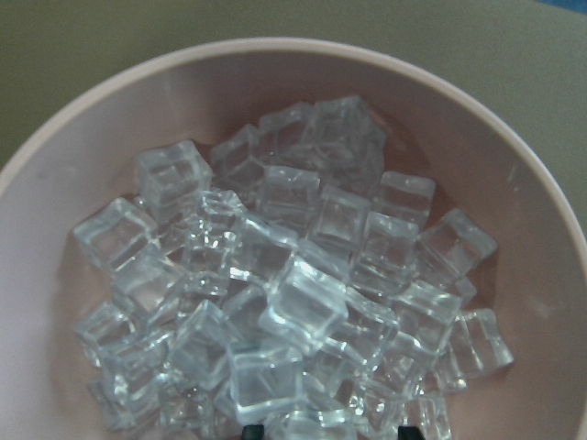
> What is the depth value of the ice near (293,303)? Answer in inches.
5.9 in
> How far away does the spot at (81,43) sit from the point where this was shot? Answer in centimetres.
20.4 cm
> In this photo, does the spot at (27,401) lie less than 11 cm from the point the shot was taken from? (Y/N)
N
